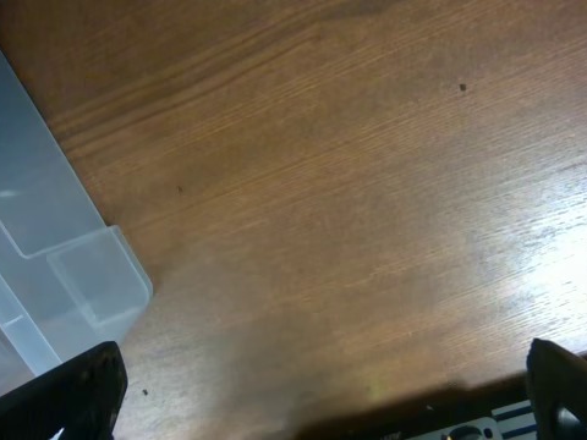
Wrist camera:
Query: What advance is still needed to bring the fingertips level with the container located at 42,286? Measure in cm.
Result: In the gripper's forward direction, the gap from the tips to the container located at 42,286 measures 17.2 centimetres.
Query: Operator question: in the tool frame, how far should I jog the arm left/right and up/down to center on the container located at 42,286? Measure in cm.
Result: To center the container located at 42,286 on the tool axis, the gripper moves 20.6 centimetres left and 9.6 centimetres down.
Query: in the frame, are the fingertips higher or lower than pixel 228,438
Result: In the frame, the fingertips appear higher than pixel 228,438.
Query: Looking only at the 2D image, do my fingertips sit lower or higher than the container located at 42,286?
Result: In the 2D image, the fingertips appear lower than the container located at 42,286.
